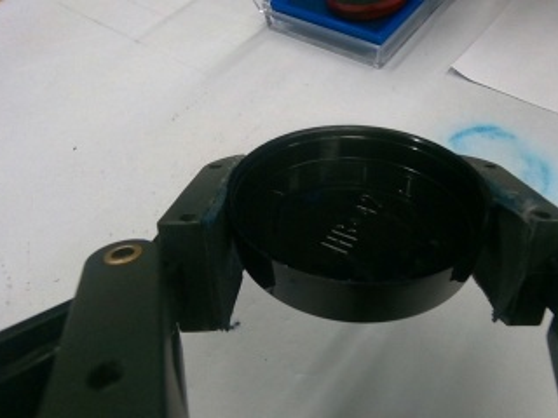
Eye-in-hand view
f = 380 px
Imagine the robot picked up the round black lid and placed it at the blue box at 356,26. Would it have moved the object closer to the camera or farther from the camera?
farther

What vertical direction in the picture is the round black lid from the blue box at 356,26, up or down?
down

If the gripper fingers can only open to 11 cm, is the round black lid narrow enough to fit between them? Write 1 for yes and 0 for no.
1

